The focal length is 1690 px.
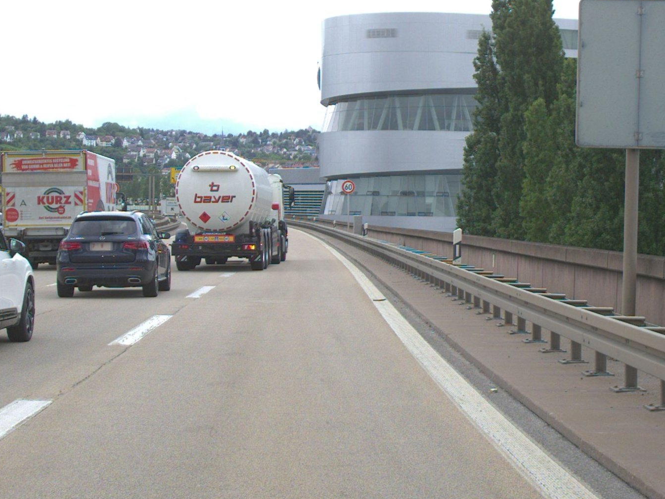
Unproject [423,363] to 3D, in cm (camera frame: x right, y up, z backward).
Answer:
(97, -119, -1791)

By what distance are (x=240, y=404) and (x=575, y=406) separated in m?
2.69

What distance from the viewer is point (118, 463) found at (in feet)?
34.5

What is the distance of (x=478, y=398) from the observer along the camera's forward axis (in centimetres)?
1455

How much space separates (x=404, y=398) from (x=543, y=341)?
5.28 metres

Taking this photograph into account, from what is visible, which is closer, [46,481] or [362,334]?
[46,481]

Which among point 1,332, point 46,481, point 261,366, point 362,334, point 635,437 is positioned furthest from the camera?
point 362,334

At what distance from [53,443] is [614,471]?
12.1 ft

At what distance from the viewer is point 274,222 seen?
51.2 meters

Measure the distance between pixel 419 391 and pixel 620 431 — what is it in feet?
11.4

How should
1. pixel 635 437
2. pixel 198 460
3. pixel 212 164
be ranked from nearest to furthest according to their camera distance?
pixel 198 460 → pixel 635 437 → pixel 212 164

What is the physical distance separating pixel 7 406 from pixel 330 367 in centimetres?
464

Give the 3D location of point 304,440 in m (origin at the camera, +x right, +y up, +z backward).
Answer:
(-0.19, -1.31, -11.64)

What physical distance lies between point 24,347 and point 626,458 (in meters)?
9.92

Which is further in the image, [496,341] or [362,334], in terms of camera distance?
[362,334]

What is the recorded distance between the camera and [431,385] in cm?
1558

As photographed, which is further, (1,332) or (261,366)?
(1,332)

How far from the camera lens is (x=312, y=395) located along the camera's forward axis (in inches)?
571

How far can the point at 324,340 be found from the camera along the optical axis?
20.6m

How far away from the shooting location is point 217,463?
10569 mm

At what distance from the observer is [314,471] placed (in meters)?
10.3

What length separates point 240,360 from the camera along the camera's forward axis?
18.0 meters

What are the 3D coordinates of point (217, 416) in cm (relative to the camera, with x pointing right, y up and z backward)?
(-88, -127, -1296)
